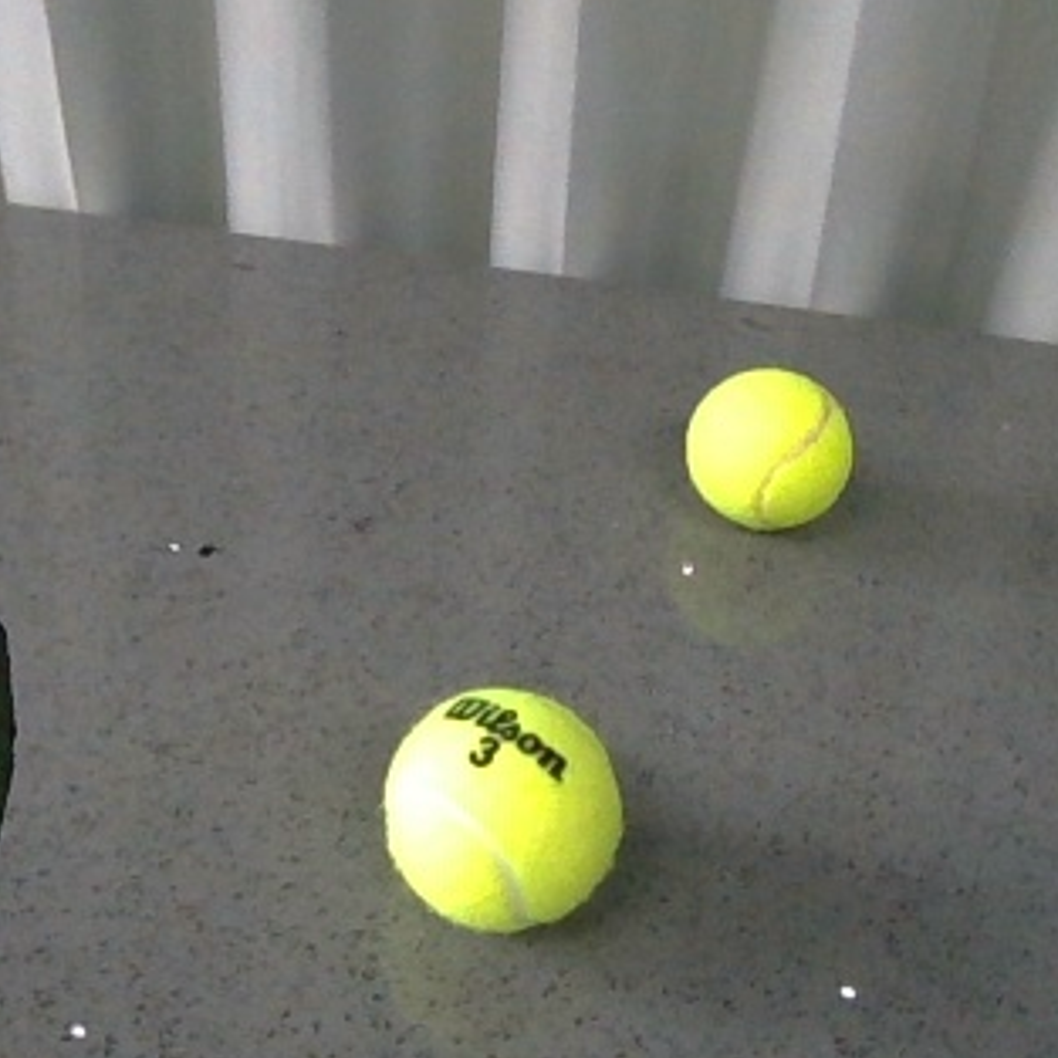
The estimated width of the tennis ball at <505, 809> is 67 mm.
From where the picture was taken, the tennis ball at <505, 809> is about 358 mm away.
